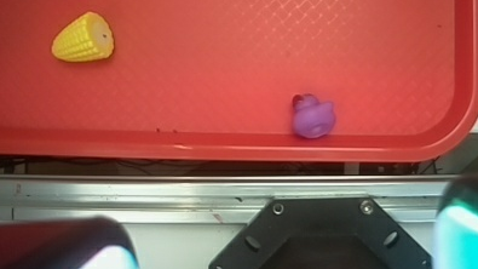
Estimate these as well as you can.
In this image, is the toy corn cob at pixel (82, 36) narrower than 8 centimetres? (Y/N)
Y
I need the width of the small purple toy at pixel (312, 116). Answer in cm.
3.0 centimetres
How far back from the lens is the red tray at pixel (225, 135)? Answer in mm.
288 millimetres
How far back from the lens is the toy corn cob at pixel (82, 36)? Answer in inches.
10.3 inches
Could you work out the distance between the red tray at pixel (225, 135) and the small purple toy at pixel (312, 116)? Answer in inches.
2.6 inches
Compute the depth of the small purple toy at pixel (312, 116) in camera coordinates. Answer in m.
0.271 metres
